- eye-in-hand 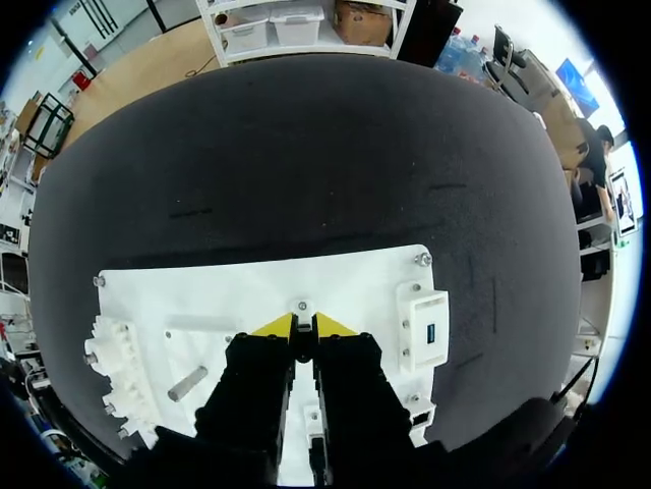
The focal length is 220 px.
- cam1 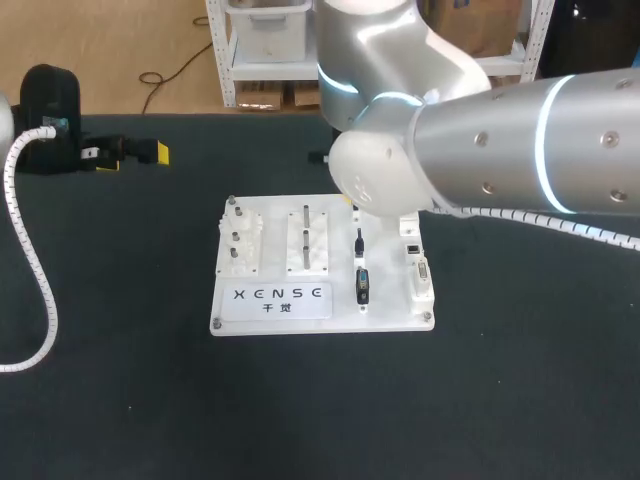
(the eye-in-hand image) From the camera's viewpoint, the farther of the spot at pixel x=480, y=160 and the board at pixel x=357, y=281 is the spot at pixel x=480, y=160.
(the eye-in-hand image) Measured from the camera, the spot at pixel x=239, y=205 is 6 in away.
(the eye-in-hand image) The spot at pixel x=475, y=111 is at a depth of 7 in.
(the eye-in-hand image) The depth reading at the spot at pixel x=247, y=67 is 7 in.
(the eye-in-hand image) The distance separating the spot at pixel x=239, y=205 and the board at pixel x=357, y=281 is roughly 4 in.
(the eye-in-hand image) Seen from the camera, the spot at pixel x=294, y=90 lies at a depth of 7 in.
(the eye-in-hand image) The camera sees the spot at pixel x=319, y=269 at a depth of 5 in.
